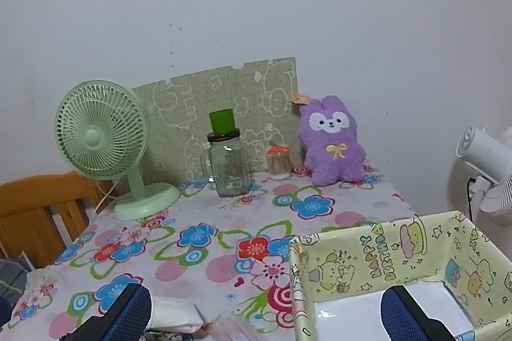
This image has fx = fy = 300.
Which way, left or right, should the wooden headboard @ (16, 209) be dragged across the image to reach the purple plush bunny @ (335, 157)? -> right
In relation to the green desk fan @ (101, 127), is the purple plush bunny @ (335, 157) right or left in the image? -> right
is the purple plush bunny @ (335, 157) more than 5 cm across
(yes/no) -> yes
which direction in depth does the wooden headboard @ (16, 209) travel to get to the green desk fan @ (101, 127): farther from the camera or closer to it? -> closer
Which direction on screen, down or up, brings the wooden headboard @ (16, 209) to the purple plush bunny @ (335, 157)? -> up
